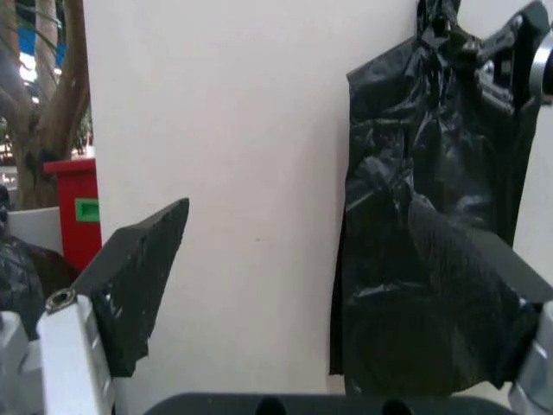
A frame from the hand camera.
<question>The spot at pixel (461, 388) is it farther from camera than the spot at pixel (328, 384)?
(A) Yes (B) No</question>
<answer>B</answer>
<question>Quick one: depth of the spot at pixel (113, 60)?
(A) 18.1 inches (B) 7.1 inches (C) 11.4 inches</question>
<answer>A</answer>
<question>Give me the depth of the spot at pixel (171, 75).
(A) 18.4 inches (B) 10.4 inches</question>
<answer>A</answer>
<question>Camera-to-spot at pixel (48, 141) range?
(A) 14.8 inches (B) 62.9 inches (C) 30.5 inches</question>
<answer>C</answer>
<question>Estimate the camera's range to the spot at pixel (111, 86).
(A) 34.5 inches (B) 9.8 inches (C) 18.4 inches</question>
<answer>C</answer>
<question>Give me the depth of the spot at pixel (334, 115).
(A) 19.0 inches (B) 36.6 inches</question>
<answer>A</answer>
